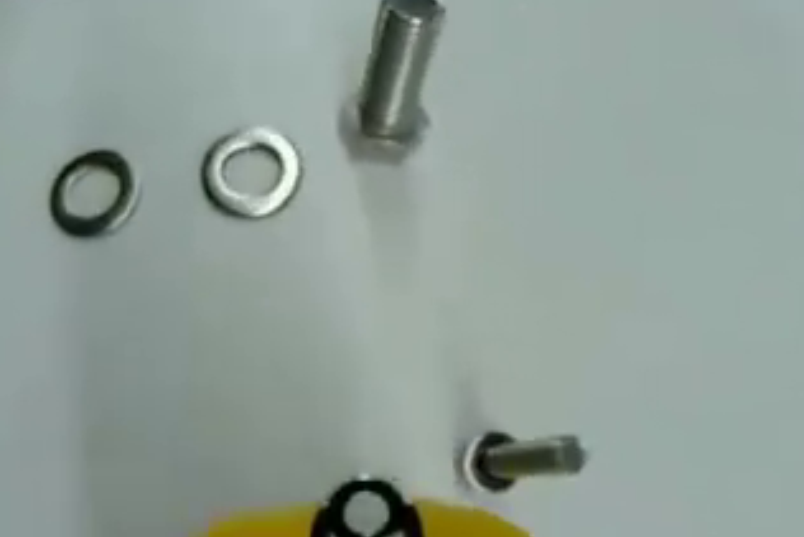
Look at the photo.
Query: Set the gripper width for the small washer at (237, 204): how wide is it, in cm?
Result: approx. 3.5 centimeters
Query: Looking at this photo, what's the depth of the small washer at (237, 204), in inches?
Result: approx. 7.2 inches
